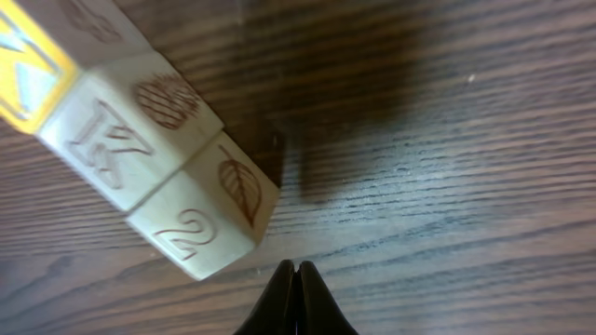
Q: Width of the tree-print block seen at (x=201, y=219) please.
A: 4.0 cm
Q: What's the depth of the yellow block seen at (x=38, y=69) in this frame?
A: 7.0 cm
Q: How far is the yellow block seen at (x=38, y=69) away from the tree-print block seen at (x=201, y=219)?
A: 5.2 cm
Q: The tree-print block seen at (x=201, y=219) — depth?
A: 8.3 cm
